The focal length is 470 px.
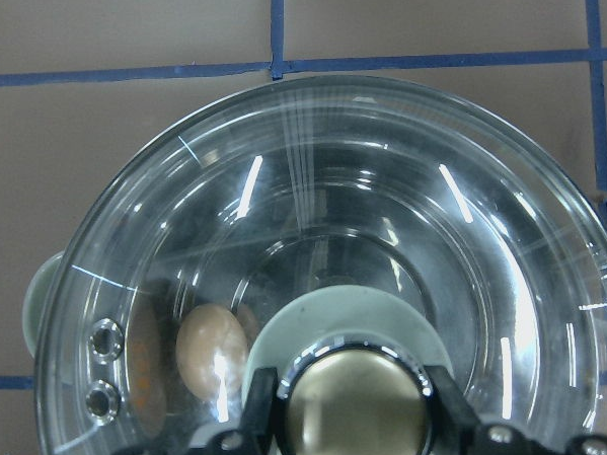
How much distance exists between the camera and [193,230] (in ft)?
0.721

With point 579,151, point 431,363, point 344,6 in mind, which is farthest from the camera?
point 344,6

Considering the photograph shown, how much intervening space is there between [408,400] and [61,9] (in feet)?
1.324

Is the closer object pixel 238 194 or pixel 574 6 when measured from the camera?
pixel 238 194

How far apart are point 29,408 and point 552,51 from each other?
0.479 metres

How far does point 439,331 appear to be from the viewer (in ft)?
0.745

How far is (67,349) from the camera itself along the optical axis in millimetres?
201

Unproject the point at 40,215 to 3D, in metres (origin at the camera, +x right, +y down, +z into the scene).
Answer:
(-0.205, -0.010, 0.371)

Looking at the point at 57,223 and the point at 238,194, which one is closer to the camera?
the point at 238,194

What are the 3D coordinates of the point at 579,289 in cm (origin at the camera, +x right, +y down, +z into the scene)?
(11.4, 2.6, 19.0)

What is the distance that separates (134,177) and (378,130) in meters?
0.107

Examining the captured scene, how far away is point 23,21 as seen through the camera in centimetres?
38.3

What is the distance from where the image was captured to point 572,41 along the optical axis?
13.55 inches

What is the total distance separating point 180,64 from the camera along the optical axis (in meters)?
0.369

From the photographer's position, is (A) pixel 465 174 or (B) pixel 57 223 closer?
(A) pixel 465 174

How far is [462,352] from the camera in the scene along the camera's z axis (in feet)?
0.729

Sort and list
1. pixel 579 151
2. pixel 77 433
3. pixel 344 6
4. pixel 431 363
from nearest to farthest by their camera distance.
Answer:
pixel 431 363 → pixel 77 433 → pixel 579 151 → pixel 344 6

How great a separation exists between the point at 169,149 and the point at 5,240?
248mm

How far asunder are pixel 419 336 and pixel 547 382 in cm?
8.8

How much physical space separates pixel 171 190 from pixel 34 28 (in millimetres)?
275

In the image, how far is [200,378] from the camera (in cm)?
22.2

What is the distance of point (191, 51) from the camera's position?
0.369 m

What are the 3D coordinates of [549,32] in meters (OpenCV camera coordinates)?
(0.187, -0.148, 0.346)
